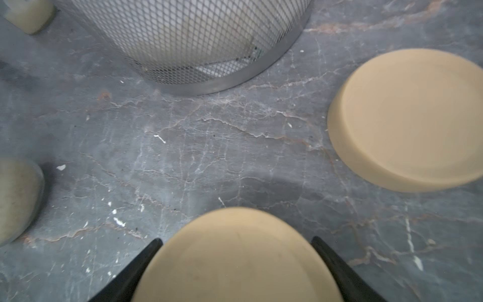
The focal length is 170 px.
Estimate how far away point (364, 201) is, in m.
0.11
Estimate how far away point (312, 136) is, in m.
0.13
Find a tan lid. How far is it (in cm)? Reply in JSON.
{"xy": [405, 121], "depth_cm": 9.8}
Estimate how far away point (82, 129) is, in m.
0.18
